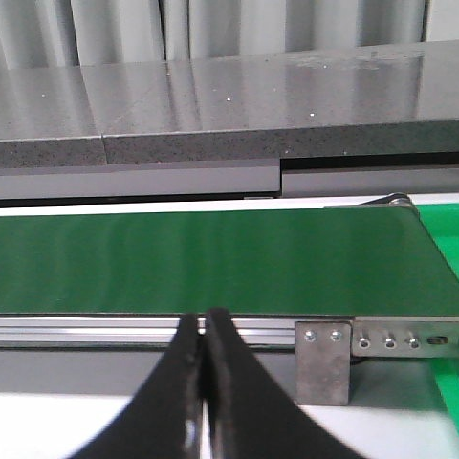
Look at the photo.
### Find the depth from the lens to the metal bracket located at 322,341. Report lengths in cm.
29.3

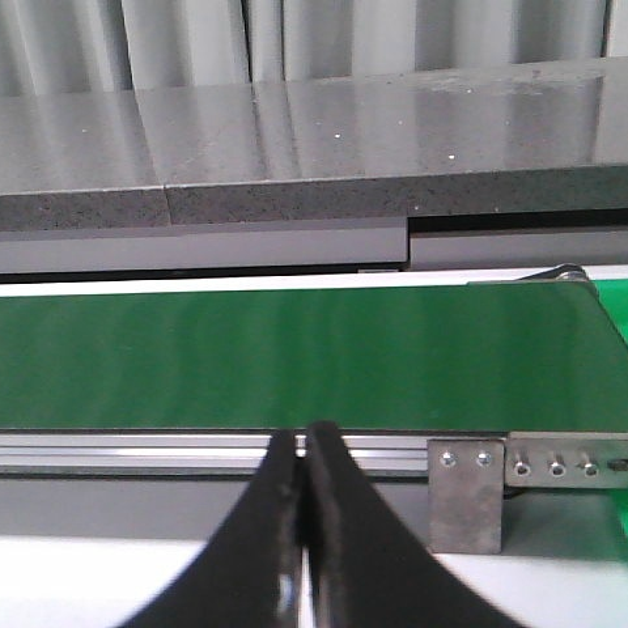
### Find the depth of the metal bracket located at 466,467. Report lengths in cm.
29.4

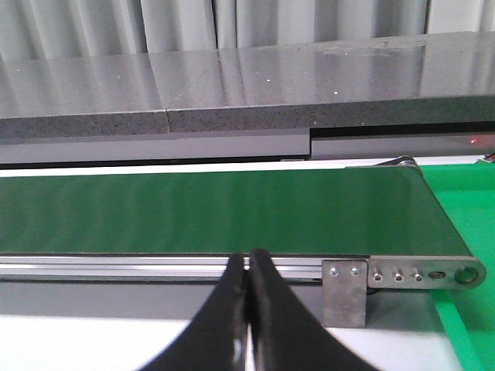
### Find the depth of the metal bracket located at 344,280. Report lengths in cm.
29.5

